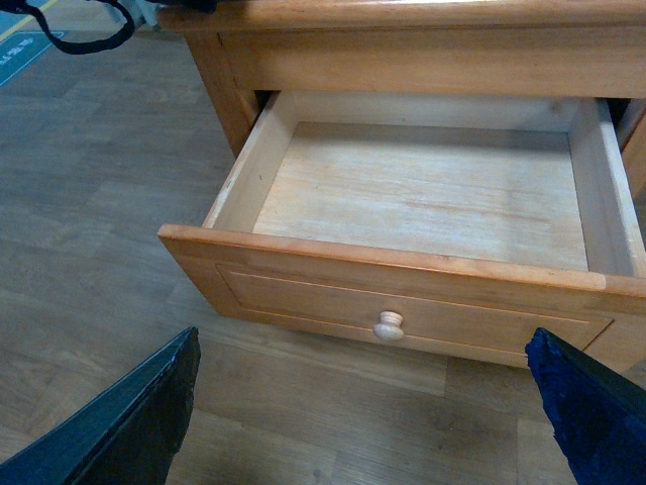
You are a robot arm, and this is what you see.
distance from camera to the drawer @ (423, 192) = 16.9 in
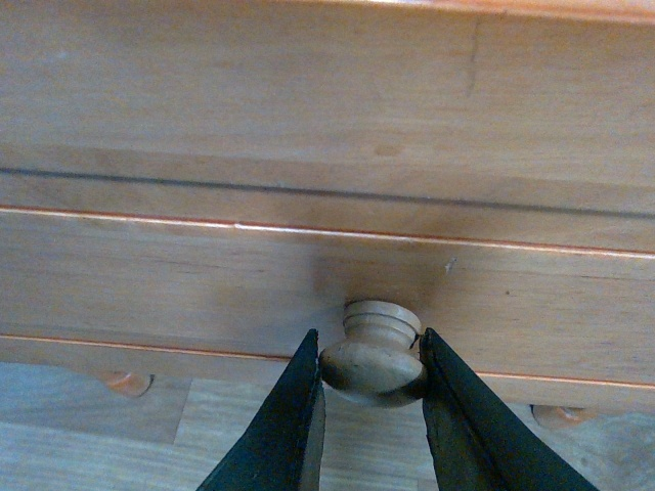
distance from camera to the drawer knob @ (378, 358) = 3.1 in
